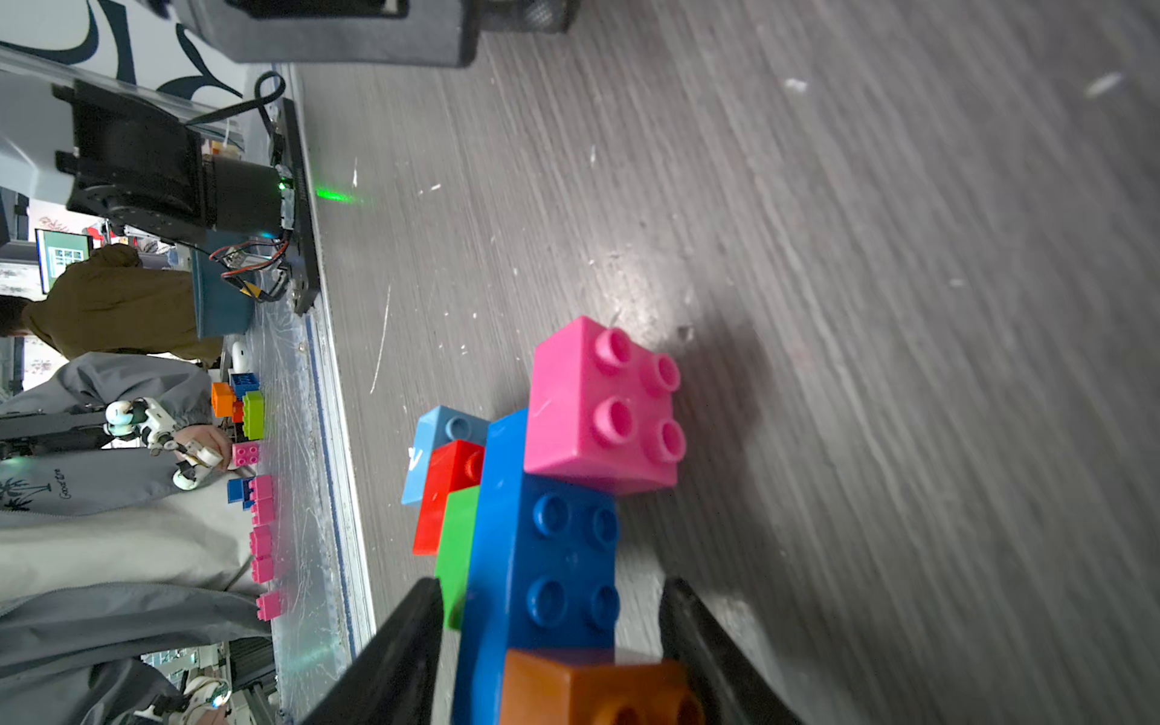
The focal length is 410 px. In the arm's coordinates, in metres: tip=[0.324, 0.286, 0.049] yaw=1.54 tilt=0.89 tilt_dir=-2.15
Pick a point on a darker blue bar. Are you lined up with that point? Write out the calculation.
Darker blue bar: at (539, 564)
Going straight down, the gripper lands at: (566, 596)
Gap right in the image ≈ 0.003 m
Gap up in the image ≈ 0.012 m
Image right, in the arm's axes = (cos(yaw), sin(yaw)) = (cos(1.54), sin(1.54)) = (0.031, 1.000)
Image up, in the arm's axes = (-sin(yaw), cos(yaw)) = (-1.000, 0.031)
Move = gap right × image right + gap up × image up = 0.003 × (0.031, 1.000) + 0.012 × (-1.000, 0.031) = (-0.012, 0.003) m
New position = tip + move = (0.324, 0.286) + (-0.012, 0.003) = (0.312, 0.289) m
Distance to move = √((-0.012)² + 0.003²) = 0.012 m
Lined up (within 0.02 m)? 0.012 < 0.02, so yes
